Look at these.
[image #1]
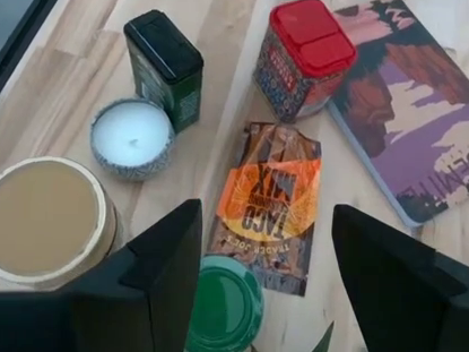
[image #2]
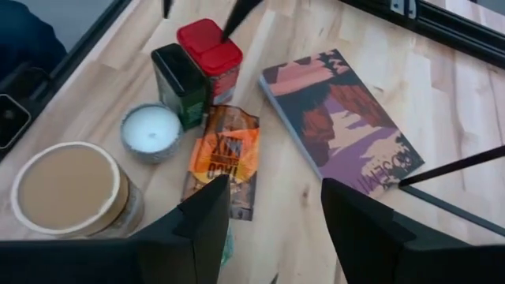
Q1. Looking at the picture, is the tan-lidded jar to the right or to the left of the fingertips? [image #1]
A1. left

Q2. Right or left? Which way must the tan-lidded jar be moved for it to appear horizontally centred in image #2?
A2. right

